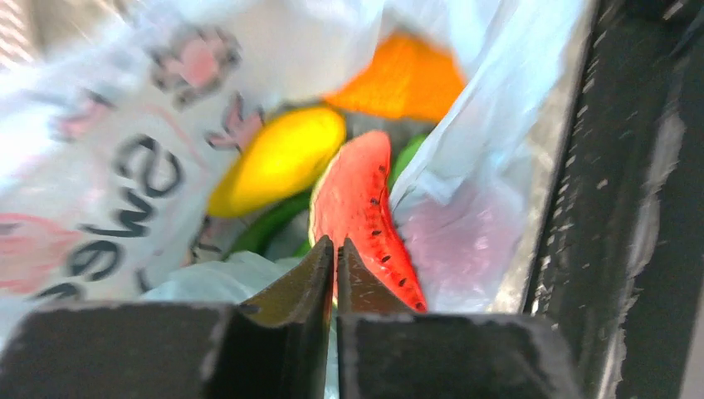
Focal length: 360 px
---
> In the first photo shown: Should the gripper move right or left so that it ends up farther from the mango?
right
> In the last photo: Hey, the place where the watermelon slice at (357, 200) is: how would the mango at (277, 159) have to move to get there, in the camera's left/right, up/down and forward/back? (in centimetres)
5.4 right / 2.9 down / 2.8 back
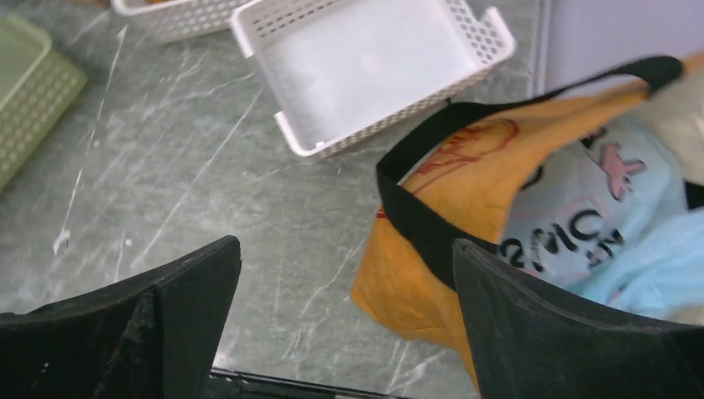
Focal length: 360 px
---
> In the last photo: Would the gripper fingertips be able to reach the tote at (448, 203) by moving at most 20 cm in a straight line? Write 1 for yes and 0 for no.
1
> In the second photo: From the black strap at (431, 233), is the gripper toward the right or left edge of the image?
left
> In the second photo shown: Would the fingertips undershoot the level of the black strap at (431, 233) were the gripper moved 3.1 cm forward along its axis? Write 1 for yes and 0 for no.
1
